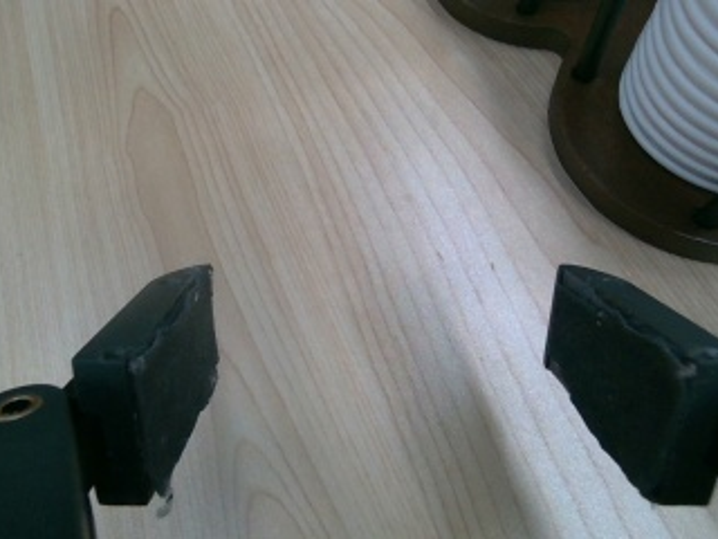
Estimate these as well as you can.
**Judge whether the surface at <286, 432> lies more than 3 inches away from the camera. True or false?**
True

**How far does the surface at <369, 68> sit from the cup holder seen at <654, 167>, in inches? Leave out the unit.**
4.4

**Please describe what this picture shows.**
The picture shows the open black jaws of a gripper above a light wood-grain surface, with a white ribbed object standing on a dark brown base with dark posts at the upper right.

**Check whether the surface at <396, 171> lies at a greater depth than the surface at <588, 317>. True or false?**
True

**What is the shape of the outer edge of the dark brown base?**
Curved, with rounded lobes

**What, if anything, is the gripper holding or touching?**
The gripper is not holding anything between its jaws.

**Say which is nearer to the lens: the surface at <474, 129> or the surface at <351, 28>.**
surface at <474, 129>

